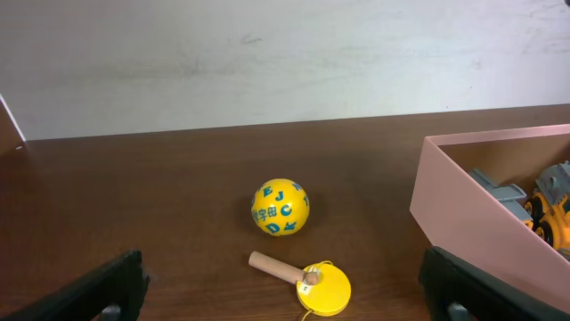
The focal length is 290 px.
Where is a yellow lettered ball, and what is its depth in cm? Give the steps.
Pixel: (280, 201)
Opposite edges: (280, 178), (280, 235)
Size in pixels = 235 − 178 = 57 px
True size ≈ 6.4 cm
Distance from the camera = focal length × true size / size in pixels = 290 × 6.4 / 57 = 32.6 cm
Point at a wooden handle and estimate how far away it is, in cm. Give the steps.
Pixel: (262, 262)
Opposite edges: (249, 257), (303, 279)
Size in pixels = √((303 − 249)² + (279 − 257)²) = 58 px
True size ≈ 5.8 cm
Distance from the camera = focal length × true size / size in pixels = 290 × 5.8 / 58 = 29.0 cm
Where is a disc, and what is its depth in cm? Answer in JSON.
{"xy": [325, 297], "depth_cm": 25.6}
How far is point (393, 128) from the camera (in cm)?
57.0
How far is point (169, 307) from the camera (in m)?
0.265
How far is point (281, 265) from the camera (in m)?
0.284
